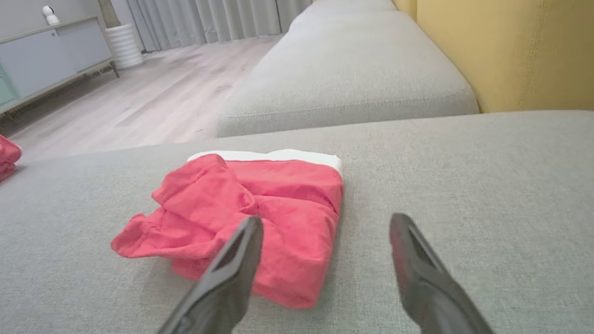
- which farther the folded garment at pixel column 295, row 211 or the spot at column 466, row 118: the spot at column 466, row 118
- relative depth the spot at column 102, row 16 wrt the spot at column 470, row 38: 102.4 in
- the spot at column 24, row 50 range from camera: 88.7 in
- the spot at column 466, row 118 ↔ the spot at column 420, row 272 distance: 16.4 in
- the spot at column 420, row 272 compared to the spot at column 555, row 267, nearer: the spot at column 420, row 272
- the spot at column 426, row 303 observed depth: 3.0 in
- range the spot at column 470, row 38 to the folded garment at pixel column 295, row 211: 27.6 in
- Euclidean the spot at column 426, row 303–the spot at column 102, row 16: 158.1 in
